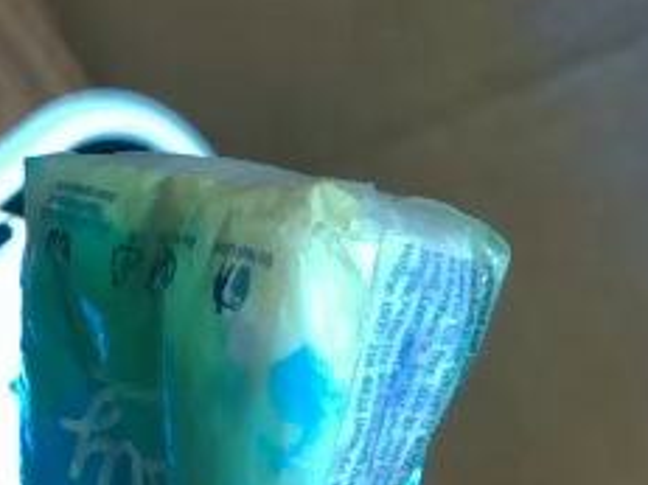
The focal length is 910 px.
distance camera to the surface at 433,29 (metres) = 0.220
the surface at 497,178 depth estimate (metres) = 0.222
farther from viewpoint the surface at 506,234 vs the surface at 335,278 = surface at 506,234
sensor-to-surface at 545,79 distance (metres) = 0.208
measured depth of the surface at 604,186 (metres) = 0.207
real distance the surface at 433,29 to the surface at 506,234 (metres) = 0.052
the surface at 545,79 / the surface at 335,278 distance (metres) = 0.145
